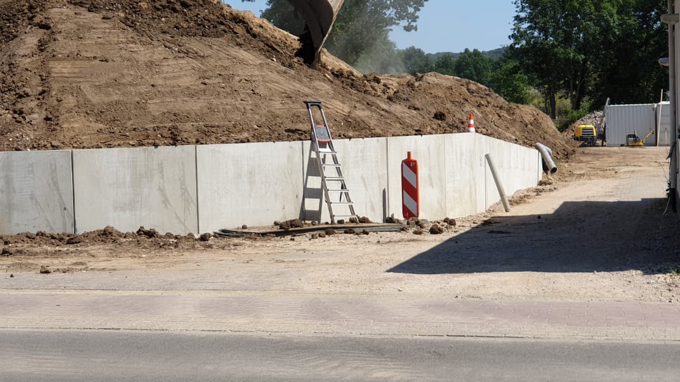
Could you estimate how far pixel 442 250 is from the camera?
14.3 m

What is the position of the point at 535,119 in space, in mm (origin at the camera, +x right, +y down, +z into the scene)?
(8418, -3073, 39386)

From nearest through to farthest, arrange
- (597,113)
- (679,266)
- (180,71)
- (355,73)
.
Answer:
(679,266) → (180,71) → (355,73) → (597,113)

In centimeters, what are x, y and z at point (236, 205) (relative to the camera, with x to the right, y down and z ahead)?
(-189, 27, 1644)

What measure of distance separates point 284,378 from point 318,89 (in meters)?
16.2

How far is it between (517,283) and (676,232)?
4.82m

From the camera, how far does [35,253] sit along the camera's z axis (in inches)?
577

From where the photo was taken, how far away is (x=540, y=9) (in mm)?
65792

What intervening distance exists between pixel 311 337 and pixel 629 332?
9.75ft

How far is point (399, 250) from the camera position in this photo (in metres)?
14.7

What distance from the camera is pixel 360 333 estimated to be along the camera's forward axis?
28.9ft

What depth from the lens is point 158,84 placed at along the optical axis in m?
20.4

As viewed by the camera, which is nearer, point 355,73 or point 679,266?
point 679,266

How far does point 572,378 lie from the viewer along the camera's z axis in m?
6.93

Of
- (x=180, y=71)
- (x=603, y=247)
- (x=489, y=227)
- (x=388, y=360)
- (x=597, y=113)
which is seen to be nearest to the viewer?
(x=388, y=360)

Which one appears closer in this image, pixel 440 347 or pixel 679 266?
pixel 440 347

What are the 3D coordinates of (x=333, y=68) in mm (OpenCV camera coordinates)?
(-207, -3884, 28834)

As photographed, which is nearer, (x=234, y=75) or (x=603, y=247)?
(x=603, y=247)

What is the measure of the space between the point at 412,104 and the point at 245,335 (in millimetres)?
20278

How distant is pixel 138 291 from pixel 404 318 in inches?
148

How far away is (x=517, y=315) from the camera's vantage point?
9472 millimetres

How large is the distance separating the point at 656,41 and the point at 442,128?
139 feet

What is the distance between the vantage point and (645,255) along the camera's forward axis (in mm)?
13024
